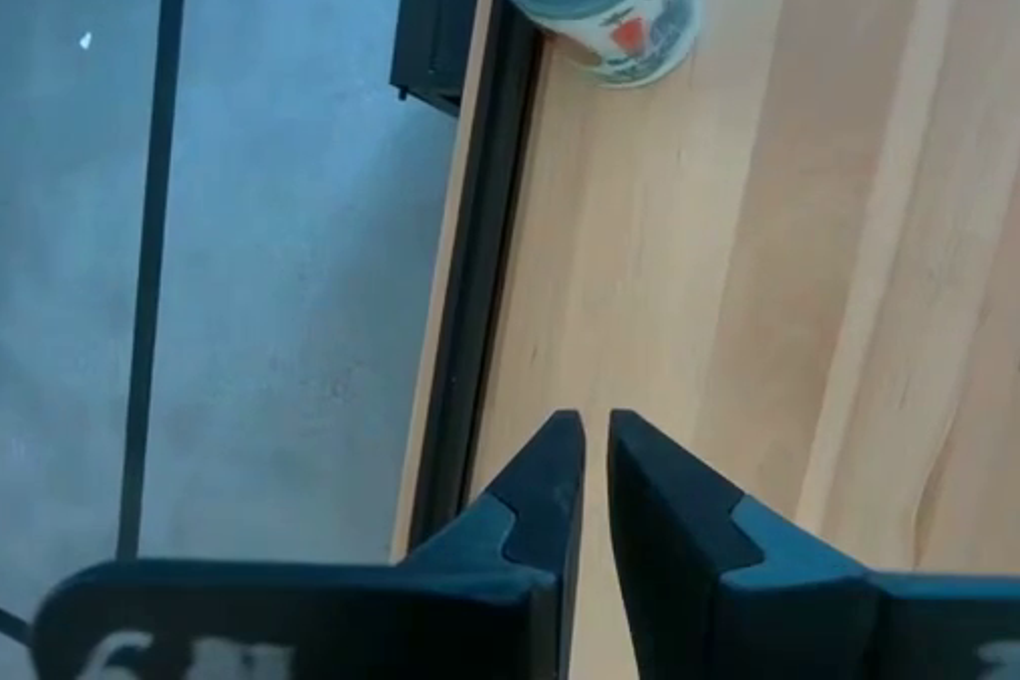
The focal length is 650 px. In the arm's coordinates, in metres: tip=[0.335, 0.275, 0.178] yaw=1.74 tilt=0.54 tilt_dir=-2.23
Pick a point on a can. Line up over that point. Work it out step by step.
Can: at (598, 3)
Where the gripper would land: (716, 384)
Error right in the picture ≈ -0.025 m
Error up in the picture ≈ 0.127 m
Picture right, in the arm's axes = (cos(yaw), sin(yaw)) = (cos(1.74), sin(1.74)) = (-0.168, 0.986)
Picture up, in the arm's axes = (-sin(yaw), cos(yaw)) = (-0.986, -0.168)
Move = error right × picture right + error up × picture up = -0.025 × (-0.168, 0.986) + 0.127 × (-0.986, -0.168) = (-0.121, -0.046) m
Goal = tip + move = (0.335, 0.275) + (-0.121, -0.046) = (0.214, 0.229) m
Length of the move = √((-0.121)² + (-0.046)²) = 0.129 m
Lined up before moving (within 0.02 m)? 0.129 ≥ 0.02, so no
